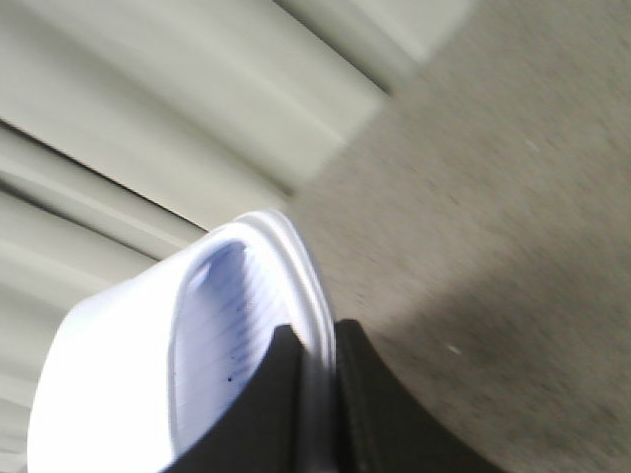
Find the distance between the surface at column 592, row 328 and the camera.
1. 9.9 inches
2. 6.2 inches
1.
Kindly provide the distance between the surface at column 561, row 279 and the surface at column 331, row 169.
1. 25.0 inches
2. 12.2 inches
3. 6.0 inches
2.
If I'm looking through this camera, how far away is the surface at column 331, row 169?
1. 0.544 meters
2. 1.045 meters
1.
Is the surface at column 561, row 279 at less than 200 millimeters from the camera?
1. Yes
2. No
2.
